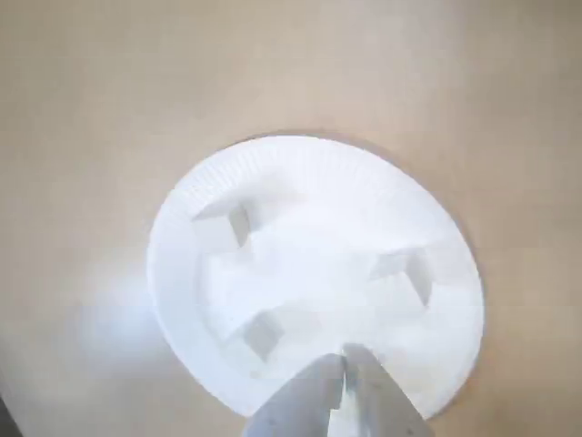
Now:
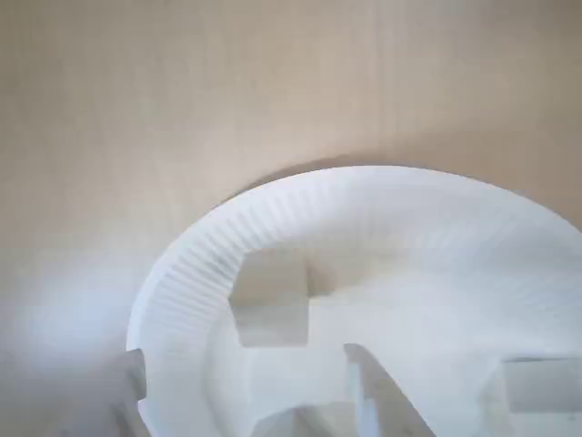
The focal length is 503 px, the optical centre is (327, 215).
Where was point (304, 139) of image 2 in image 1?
[227, 119]
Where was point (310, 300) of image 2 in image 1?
[249, 235]
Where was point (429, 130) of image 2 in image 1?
[306, 97]
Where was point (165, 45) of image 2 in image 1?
[137, 72]
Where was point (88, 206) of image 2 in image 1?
[101, 191]
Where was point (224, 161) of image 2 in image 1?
[181, 143]
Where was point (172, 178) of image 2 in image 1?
[151, 161]
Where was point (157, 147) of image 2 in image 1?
[140, 141]
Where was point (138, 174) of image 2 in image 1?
[130, 162]
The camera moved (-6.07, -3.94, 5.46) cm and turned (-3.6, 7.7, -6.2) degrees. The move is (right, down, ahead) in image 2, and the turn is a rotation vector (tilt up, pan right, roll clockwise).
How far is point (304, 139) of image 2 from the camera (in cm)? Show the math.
In image 1: (227, 119)
Lens distortion: small
Corrected for the turn = (227, 119) rotated by (3.6, -7.7, 6.2) degrees = (166, 67)
Parallax in x = 166 - 304 = -138 px
Pixels from centre = 166 - 327 = -161 px
Depth = (focal length · move right - pixels from centre · move ahead) / parallax = (503 · (-6.07) - (-161) · 5.46) / (-138) = (-3053.21 - (-879.06)) / (-138) = -2174.15 / (-138) = 15.8 cm
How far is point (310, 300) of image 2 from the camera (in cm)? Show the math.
In image 1: (249, 235)
Lens distortion: small
Corrected for the turn = (249, 235) rotated by (3.6, -7.7, 6.2) degrees = (178, 191)
Parallax in x = 178 - 310 = -132 px
Pixels from centre = 178 - 327 = -149 px
Depth = (focal length · move right - pixels from centre · move ahead) / parallax = (503 · (-6.07) - (-149) · 5.46) / (-132) = (-3053.21 - (-813.54)) / (-132) = -2239.67 / (-132) = 17.0 cm
